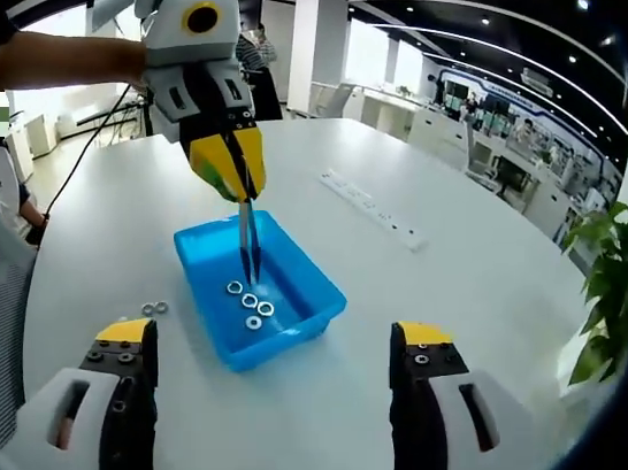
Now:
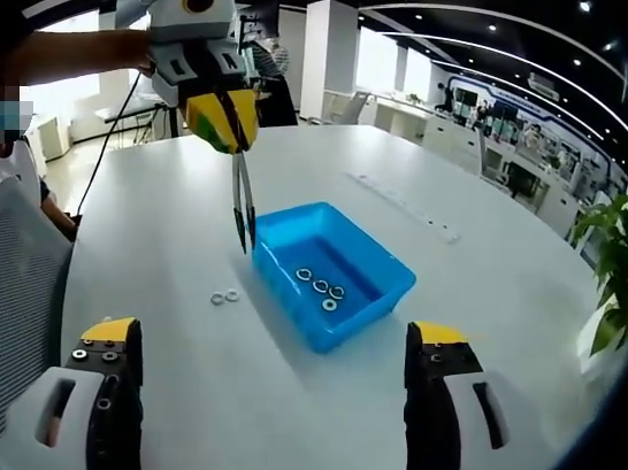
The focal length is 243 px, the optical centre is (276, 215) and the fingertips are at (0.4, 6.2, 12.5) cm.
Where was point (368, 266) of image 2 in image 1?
[301, 282]
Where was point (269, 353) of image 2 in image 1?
[191, 367]
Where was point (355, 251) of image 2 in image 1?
[291, 265]
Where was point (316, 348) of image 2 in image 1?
[231, 368]
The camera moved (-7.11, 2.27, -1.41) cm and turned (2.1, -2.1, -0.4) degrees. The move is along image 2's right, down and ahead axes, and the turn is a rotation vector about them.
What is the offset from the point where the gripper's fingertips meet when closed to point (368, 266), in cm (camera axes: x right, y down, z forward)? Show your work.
Match in image 1: (301, 282)
Lens distortion: too large to triangulate
Estimated depth ≈ 27.0 cm
Right of the camera ≈ 10.9 cm
Down from the camera ≈ 6.0 cm
Offset = (right, down, depth) − fingertips = (10.9, 6.0, 27.0) − (0.4, 6.2, 12.5) = (10.5, -0.2, 14.5) cm
Between the fingers? no
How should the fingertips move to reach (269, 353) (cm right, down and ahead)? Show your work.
Match in image 1: (191, 367)
Lens distortion: too large to triangulate
Estimated depth ≈ 19.7 cm
Right of the camera ≈ -0.7 cm
Down from the camera ≈ 12.6 cm
Offset = (right, down, depth) − fingertips = (-0.7, 12.6, 19.7) − (0.4, 6.2, 12.5) = (-1.1, 6.4, 7.2) cm
Between the fingers? no
